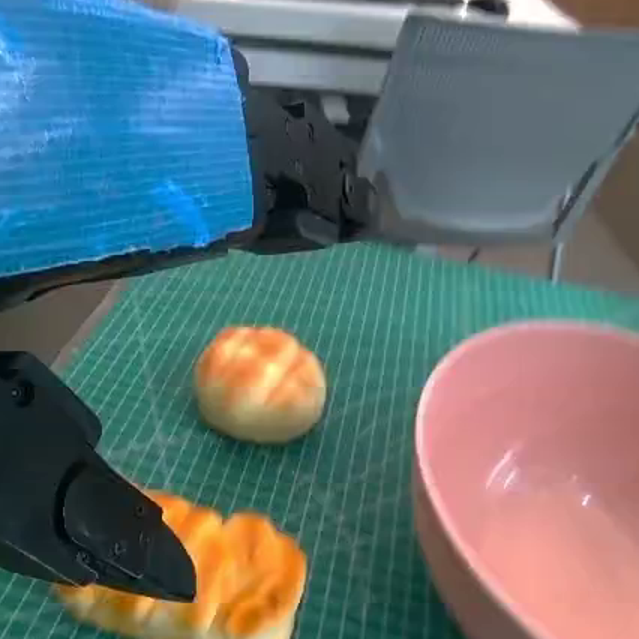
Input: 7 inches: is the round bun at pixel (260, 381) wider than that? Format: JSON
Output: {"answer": false}
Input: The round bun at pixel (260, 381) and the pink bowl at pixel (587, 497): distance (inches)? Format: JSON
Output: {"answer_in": 7.5}
